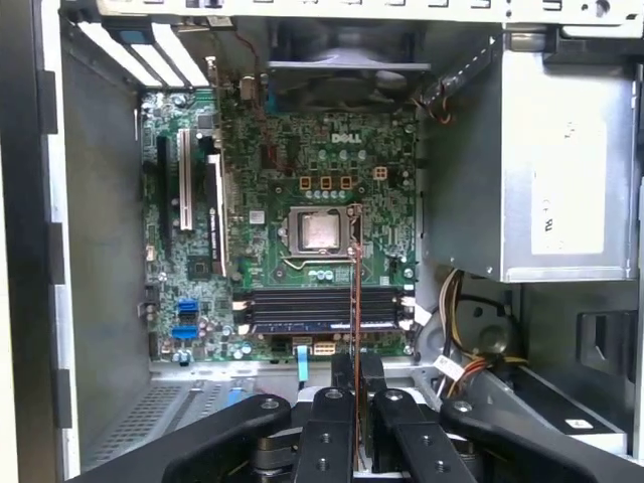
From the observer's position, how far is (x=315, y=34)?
8.50 inches

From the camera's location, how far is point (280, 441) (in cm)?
10.2

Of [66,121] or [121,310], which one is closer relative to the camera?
[66,121]

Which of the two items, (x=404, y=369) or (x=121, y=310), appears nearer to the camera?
(x=121, y=310)

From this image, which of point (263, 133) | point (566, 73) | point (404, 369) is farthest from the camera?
point (404, 369)

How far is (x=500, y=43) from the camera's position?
0.726 feet

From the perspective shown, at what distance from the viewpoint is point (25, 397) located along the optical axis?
20.3 cm

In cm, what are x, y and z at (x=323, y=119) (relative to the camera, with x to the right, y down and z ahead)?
(0.1, -11.4, 35.8)

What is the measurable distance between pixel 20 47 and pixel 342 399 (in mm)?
221

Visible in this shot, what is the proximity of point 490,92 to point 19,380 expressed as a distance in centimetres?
30.3

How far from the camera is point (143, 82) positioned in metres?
0.334

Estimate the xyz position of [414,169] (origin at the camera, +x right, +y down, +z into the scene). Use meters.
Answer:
(0.084, -0.070, 0.364)

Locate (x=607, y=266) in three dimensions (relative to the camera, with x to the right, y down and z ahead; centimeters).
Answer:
(16.6, 1.2, 23.0)

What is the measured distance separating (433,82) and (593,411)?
0.259m

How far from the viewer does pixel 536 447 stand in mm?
86

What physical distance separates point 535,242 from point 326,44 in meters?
0.162

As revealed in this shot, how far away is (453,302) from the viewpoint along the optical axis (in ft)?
1.220

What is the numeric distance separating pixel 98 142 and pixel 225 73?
107 millimetres

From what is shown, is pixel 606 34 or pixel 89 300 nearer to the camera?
pixel 606 34

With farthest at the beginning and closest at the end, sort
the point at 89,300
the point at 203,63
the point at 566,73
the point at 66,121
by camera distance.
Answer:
the point at 203,63 → the point at 89,300 → the point at 66,121 → the point at 566,73

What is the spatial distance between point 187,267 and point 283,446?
11.09 inches

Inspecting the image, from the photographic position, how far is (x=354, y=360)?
0.157 m

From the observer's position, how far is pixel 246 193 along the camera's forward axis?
358mm
